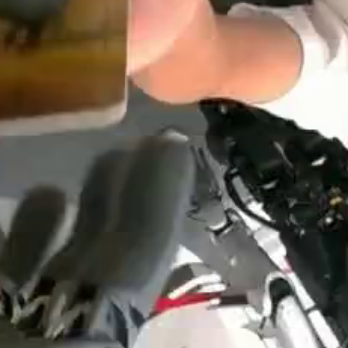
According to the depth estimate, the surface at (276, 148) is 1.97 m from the camera.
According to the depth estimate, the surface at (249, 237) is 1.87 m from the camera.
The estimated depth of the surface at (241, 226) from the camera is 1.88 m.
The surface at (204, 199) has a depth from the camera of 1.93 m.
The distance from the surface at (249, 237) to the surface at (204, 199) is 0.17 m.
